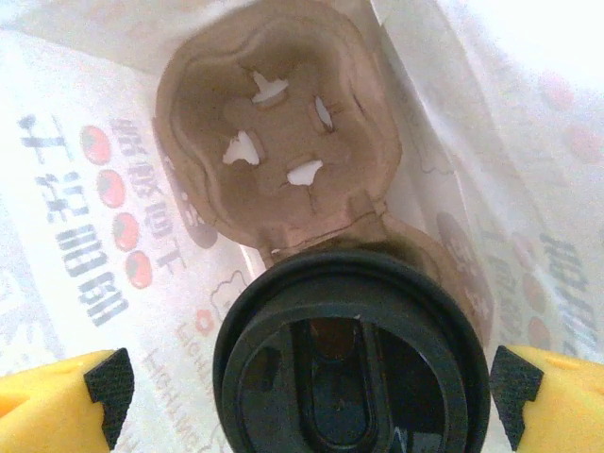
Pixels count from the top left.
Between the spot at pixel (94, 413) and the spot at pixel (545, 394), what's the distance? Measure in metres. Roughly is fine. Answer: Approx. 0.09 metres
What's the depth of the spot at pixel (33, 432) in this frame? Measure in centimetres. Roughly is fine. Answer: Approx. 6 centimetres
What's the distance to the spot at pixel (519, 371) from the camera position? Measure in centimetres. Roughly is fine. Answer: Approx. 8 centimetres
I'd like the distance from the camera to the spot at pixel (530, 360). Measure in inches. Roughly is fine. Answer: Approx. 3 inches
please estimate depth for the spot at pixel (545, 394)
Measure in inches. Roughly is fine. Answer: Approx. 3 inches
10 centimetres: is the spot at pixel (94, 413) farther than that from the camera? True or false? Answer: False
